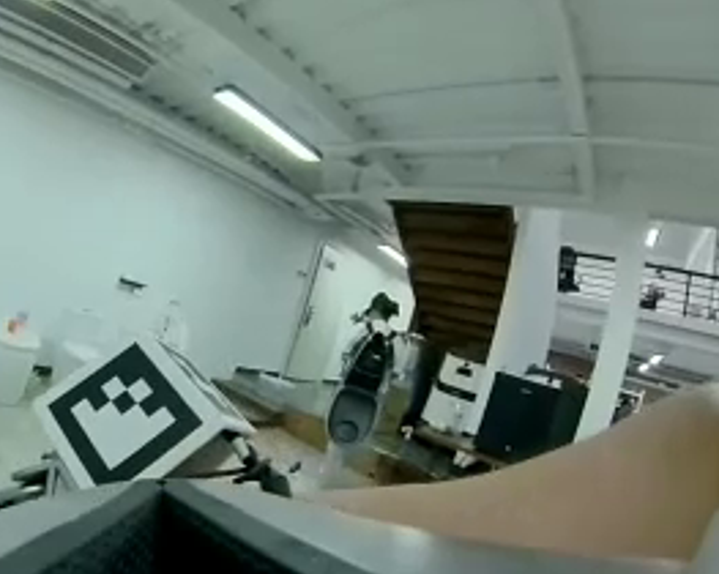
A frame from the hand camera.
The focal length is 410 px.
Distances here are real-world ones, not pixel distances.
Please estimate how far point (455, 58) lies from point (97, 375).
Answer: As the crow flies, point (455, 58) to point (97, 375) is 2.97 metres.
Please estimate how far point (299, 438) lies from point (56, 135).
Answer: As the crow flies, point (299, 438) to point (56, 135) is 3.81 metres.
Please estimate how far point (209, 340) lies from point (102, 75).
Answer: As the crow flies, point (209, 340) to point (102, 75) is 3.08 metres.
